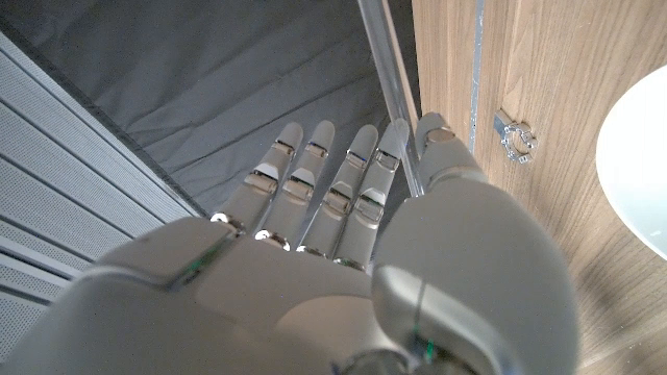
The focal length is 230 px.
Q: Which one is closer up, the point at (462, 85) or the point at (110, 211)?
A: point at (462, 85)
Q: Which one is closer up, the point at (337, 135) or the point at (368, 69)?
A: point at (368, 69)
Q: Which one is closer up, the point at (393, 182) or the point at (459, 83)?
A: point at (459, 83)
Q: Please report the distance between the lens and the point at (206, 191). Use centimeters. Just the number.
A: 80.1
